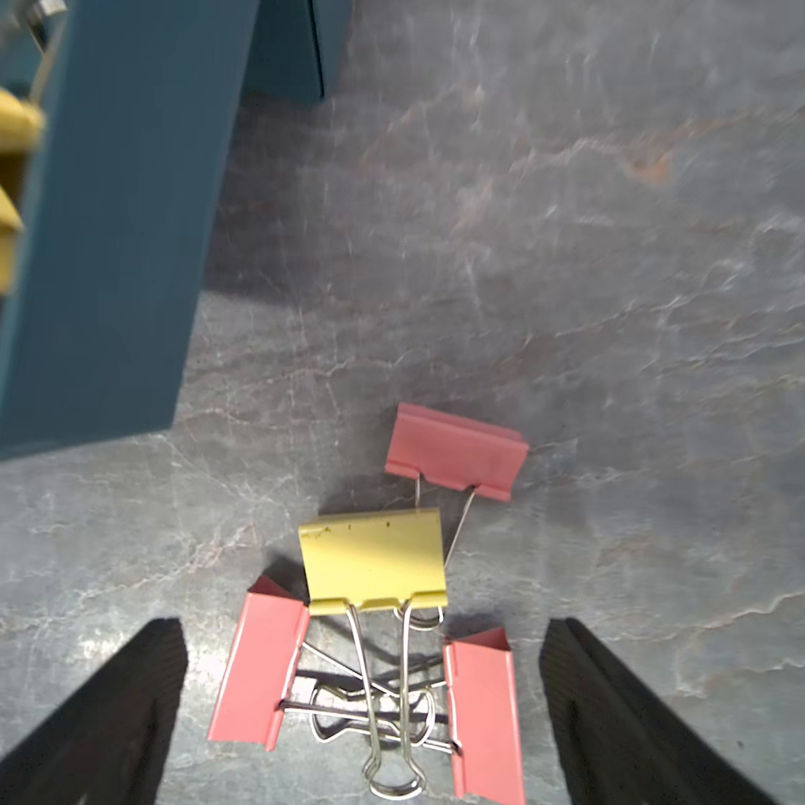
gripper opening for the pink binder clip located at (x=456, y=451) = 3 cm
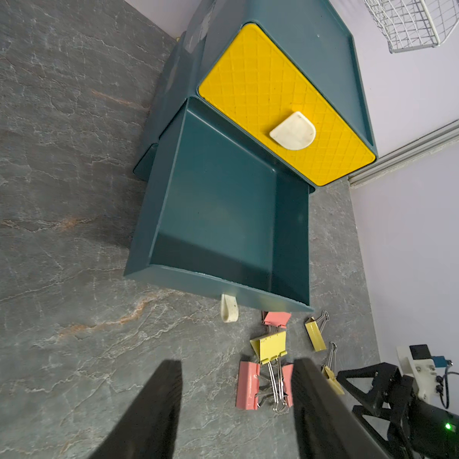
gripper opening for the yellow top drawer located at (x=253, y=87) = 7 cm
